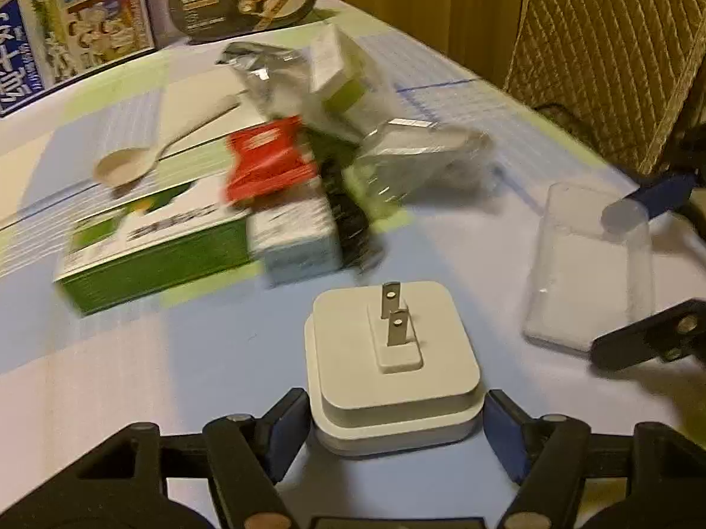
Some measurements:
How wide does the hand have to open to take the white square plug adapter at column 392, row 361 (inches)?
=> 2.2
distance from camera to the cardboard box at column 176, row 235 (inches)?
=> 8.0
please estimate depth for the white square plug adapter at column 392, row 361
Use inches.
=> 5.5
